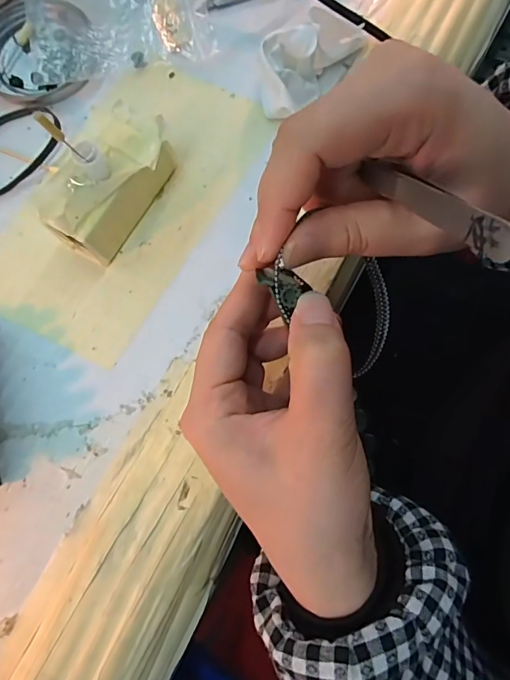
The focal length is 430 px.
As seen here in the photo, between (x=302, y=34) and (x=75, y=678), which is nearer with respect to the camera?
(x=75, y=678)

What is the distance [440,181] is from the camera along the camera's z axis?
5.79 inches

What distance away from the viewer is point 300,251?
0.153 metres

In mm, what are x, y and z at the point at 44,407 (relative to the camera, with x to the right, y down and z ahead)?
(-116, 38, 250)

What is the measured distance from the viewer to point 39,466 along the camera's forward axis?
24.5cm

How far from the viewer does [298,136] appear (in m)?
0.131

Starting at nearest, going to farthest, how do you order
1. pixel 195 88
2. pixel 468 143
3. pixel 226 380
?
pixel 468 143 → pixel 226 380 → pixel 195 88

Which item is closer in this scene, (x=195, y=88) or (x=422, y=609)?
(x=422, y=609)

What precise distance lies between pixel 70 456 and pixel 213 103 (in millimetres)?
235

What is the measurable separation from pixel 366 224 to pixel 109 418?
17.5 cm

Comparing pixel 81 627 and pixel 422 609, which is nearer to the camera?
pixel 422 609

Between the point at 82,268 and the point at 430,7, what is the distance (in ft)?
0.929

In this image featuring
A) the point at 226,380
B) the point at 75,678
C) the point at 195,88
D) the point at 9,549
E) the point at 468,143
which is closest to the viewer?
the point at 468,143

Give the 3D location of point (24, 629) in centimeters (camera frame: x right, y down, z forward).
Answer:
(-11.4, 14.5, 22.4)

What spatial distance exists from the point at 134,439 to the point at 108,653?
10.1cm

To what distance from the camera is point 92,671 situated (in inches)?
8.32

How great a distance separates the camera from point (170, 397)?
0.244 metres

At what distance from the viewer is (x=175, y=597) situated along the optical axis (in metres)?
0.220

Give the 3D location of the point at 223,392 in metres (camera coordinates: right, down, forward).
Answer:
(-0.012, 0.021, 0.172)

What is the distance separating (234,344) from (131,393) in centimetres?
9.4

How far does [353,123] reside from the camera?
12.8cm

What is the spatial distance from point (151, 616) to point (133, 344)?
140mm

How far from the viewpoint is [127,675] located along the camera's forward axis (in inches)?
8.37
